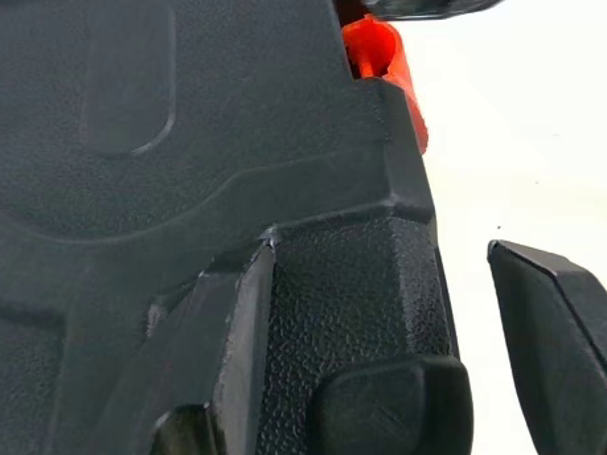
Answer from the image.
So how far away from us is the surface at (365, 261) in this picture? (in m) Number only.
0.104
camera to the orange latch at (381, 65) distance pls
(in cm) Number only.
13.8
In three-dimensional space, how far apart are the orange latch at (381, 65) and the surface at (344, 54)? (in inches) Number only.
0.4
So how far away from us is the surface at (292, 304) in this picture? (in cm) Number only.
10.3
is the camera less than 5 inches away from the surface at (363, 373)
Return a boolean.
True
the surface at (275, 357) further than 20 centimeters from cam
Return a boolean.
False
